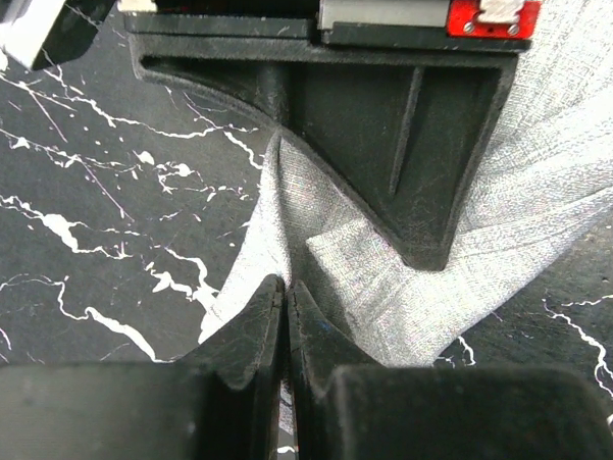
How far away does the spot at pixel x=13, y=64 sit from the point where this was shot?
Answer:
Somewhere near 0.235 m.
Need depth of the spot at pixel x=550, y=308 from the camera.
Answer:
Maybe 0.170 m.
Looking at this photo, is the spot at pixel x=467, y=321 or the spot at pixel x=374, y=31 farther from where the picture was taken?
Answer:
I'd go with the spot at pixel x=467, y=321.
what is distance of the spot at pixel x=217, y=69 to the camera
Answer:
Somewhere near 0.123 m.
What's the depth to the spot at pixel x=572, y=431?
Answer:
0.031 m or so.
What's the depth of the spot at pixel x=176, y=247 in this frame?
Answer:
It's about 0.216 m away.
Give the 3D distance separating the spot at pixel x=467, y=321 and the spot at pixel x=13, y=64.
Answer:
I'd say 0.263 m.
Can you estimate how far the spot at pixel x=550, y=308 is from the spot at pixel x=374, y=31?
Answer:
About 0.127 m.
